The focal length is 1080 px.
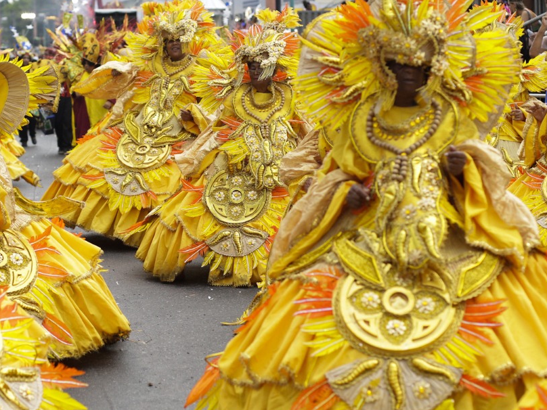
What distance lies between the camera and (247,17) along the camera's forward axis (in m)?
18.7

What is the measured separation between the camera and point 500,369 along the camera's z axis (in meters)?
4.35

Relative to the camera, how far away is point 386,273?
4.66m

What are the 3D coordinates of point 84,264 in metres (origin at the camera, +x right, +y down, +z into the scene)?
(-1.17, 0.37, 6.69)

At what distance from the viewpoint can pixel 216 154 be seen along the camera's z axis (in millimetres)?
9117

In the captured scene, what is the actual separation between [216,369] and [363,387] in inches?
31.7

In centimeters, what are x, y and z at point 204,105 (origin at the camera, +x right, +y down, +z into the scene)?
(-62, -89, 970)

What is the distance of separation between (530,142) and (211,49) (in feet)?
9.63

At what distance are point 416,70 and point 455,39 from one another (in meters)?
0.23

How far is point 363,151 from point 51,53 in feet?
72.8

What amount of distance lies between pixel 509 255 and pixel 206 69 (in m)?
5.22

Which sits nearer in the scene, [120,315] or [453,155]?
[453,155]

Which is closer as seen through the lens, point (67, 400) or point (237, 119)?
point (67, 400)

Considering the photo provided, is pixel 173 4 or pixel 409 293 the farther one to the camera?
pixel 173 4

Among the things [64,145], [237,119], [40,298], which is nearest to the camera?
[40,298]

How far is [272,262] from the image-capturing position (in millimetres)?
5096

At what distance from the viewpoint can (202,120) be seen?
10.1 meters

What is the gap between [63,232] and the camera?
6857 millimetres

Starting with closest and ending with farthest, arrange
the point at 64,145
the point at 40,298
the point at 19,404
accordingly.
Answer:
the point at 19,404 → the point at 40,298 → the point at 64,145

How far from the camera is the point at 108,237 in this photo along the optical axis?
10.8 metres

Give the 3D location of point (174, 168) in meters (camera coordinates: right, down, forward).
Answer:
(-0.95, -0.35, 10.43)

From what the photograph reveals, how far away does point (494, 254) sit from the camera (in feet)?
15.5

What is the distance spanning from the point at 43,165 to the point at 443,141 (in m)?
15.5
